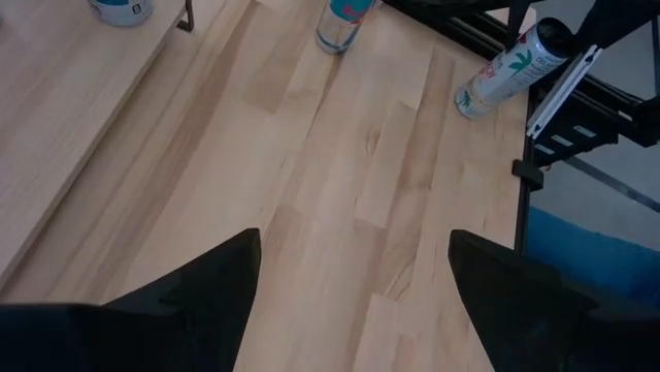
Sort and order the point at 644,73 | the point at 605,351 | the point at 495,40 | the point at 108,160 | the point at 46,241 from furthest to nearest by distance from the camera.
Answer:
the point at 644,73 → the point at 495,40 → the point at 108,160 → the point at 46,241 → the point at 605,351

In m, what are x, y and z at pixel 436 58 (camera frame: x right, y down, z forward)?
(0.167, -0.210, 0.533)

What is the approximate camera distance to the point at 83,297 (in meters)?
0.308

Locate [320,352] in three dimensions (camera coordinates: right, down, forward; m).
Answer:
(-0.013, 0.177, 0.360)

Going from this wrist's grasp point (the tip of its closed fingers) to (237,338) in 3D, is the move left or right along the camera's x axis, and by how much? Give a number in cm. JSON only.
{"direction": "left", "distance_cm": 3.4}

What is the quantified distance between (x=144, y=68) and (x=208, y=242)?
19.3cm

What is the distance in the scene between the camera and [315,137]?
0.427 m

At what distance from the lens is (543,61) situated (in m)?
0.387

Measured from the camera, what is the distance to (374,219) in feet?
1.387

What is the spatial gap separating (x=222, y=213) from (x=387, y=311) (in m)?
0.223

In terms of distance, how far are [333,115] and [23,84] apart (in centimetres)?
31.7

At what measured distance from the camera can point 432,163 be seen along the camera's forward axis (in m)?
0.475

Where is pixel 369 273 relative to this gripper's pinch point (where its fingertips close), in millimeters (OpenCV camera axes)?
(35, 82, 293)

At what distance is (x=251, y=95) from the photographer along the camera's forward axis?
1.364ft

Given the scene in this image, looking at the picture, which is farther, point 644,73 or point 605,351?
point 644,73

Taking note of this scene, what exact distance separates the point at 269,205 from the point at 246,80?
0.163 metres

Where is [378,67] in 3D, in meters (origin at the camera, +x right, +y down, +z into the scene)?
(0.069, -0.179, 0.490)

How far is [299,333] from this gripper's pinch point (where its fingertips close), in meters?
0.287

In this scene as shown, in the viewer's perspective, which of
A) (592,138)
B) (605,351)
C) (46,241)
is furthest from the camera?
(592,138)

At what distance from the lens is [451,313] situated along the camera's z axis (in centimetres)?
42.1

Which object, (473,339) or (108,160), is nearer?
(108,160)

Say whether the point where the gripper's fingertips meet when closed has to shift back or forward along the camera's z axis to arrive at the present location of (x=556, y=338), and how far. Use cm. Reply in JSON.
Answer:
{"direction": "back", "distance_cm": 4.4}

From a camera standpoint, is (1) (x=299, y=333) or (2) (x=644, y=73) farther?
(2) (x=644, y=73)

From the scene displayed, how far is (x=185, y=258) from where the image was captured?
1.126 ft

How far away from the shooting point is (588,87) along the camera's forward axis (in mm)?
609

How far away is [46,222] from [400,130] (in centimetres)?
41.7

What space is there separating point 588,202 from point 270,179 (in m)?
2.106
